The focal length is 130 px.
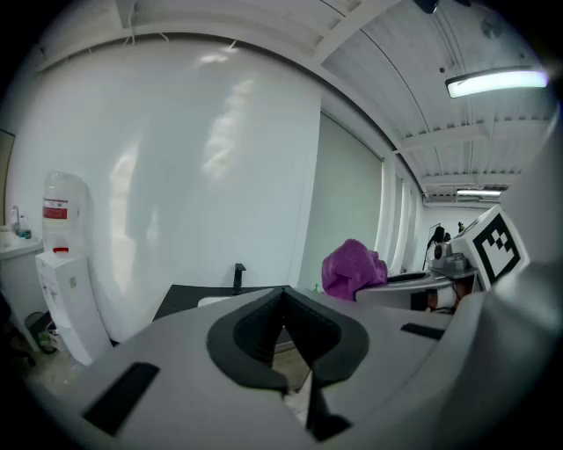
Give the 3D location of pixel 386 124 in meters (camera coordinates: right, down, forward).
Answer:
(1.503, -1.449, 1.331)

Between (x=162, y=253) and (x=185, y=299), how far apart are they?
1.016 feet

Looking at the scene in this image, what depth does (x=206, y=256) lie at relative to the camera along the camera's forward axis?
2.487 ft

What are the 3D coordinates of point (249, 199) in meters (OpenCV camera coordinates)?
(-0.214, -0.165, 0.851)

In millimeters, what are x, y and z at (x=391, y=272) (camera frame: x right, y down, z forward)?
(2320, 1024, 2267)

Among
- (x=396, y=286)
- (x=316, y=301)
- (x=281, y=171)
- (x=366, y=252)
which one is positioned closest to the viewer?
(x=316, y=301)

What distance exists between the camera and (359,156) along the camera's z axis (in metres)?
1.631

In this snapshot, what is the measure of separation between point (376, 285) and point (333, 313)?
10.7cm

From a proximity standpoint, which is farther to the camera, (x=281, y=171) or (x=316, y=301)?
(x=281, y=171)

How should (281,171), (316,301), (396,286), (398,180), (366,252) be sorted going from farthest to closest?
(398,180), (281,171), (366,252), (396,286), (316,301)

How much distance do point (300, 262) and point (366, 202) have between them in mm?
1416

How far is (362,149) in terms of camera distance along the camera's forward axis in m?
1.678

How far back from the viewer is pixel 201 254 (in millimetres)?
744

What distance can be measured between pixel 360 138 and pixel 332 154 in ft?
2.545

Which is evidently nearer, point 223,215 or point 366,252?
point 366,252

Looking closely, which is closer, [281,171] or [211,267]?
[211,267]

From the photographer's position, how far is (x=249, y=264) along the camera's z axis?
881 mm

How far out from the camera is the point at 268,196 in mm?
905

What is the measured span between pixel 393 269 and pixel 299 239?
2727 millimetres

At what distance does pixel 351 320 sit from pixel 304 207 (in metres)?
1.010

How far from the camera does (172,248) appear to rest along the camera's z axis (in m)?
0.667

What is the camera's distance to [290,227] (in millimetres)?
995

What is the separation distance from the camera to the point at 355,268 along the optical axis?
0.137 meters
